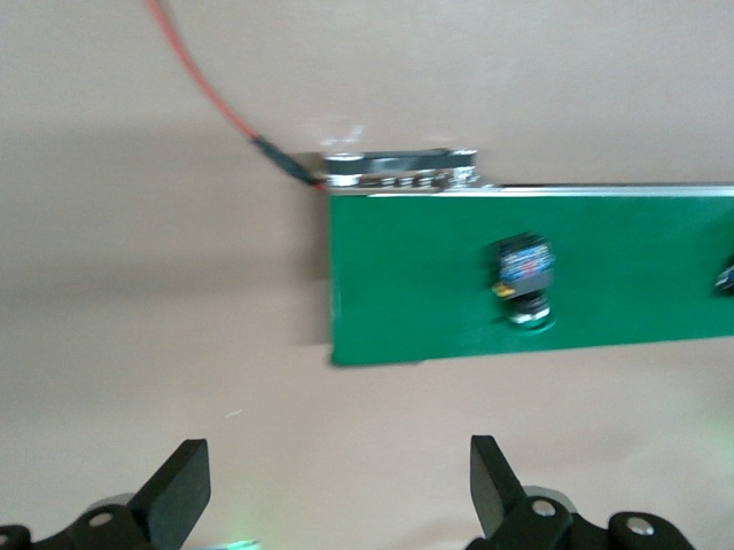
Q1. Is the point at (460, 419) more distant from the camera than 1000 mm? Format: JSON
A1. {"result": false}

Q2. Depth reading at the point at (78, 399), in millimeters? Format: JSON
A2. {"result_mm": 431}

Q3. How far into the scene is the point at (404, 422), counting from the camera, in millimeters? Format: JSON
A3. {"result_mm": 516}

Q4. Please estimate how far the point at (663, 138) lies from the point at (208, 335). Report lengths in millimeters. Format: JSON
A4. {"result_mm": 472}

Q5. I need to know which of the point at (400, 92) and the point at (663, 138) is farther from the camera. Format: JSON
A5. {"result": "point at (663, 138)"}

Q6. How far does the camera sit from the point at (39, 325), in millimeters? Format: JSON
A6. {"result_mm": 393}

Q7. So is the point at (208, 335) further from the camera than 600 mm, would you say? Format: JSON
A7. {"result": false}

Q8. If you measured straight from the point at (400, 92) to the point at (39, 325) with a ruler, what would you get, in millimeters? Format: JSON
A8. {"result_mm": 376}

